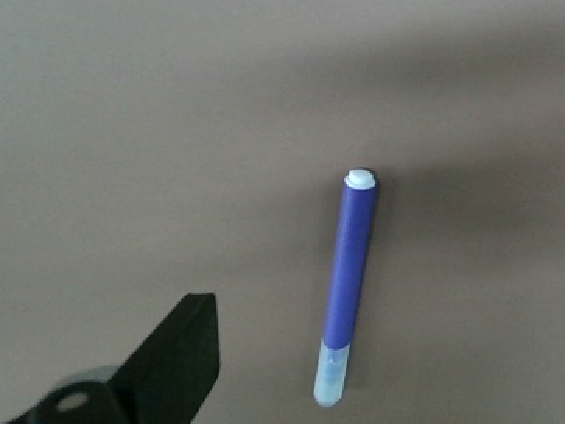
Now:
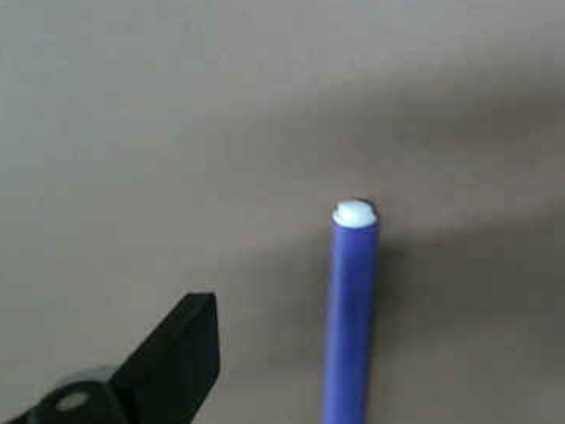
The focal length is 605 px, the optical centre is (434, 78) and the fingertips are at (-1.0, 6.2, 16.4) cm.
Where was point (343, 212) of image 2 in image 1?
[350, 177]
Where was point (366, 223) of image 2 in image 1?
[369, 186]
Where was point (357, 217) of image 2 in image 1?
[361, 181]
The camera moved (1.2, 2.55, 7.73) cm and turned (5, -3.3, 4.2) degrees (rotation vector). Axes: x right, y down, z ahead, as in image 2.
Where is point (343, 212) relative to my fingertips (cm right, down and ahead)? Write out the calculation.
In image 1: (350, 177)
Lens distortion: small
Corrected for the turn = (350, 177) rotated by (-5, 3.3, -4.2) degrees = (394, 236)
Parallax in x = 394 - 343 = 51 px
Pixels from centre = 394 - 434 = -40 px
Depth = (focal length · move right - pixels from centre · move ahead) / parallax = (605 · 1.2 - (-40) · 7.73) / 51 = (726 - (-309.2)) / 51 = 1035.2 / 51 = 20.3 cm
Right of the camera = (x - centre x) · depth / focal length = (343 - 434) · 20.3 / 605 = -3.1 cm
Down from the camera = (y - centre y) · depth / focal length = (212 - 78) · 20.3 / 605 = 4.5 cm
Offset = (right, down, depth) - fingertips = (-3.1, 4.5, 20.3) - (-1.0, 6.2, 16.4) = (-2.1, -1.7, 3.9) cm
Is that point where the fingertips would close? no
